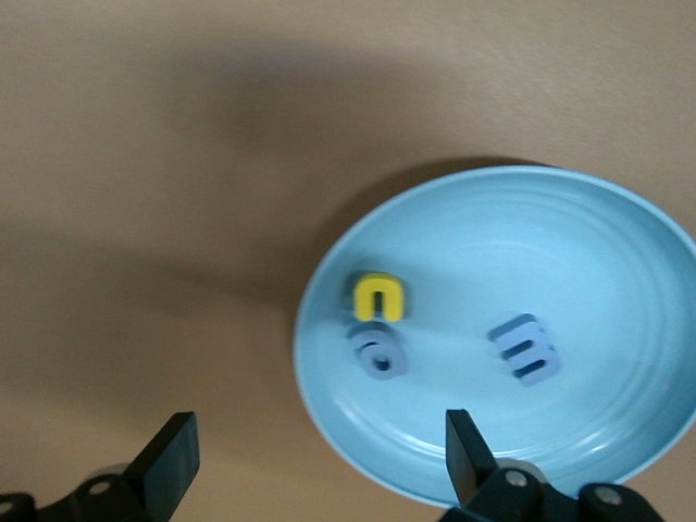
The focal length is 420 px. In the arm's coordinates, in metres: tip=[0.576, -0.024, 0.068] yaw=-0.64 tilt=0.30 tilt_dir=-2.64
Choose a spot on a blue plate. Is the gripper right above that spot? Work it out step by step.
Blue plate: pixel (486, 247)
Where the gripper would land: (343, 330)
Offset right in the picture ≈ 0.070 m
Offset up in the picture ≈ 0.047 m
Picture right, in the arm's axes = (cos(yaw), sin(yaw)) = (cos(-0.64), sin(-0.64)) = (0.802, -0.597)
Picture up, in the arm's axes = (-sin(yaw), cos(yaw)) = (0.597, 0.802)
Move = offset right * picture right + offset up * picture up = 0.070 * (0.802, -0.597) + 0.047 * (0.597, 0.802) = (0.084, -0.004) m
New position = tip + move = (0.576, -0.024) + (0.084, -0.004) = (0.660, -0.028) m
Length of the move = sqrt(0.084^2 + (-0.004)^2) = 0.084 m
Lined up (within 0.02 m)? 0.084 >= 0.02, so no
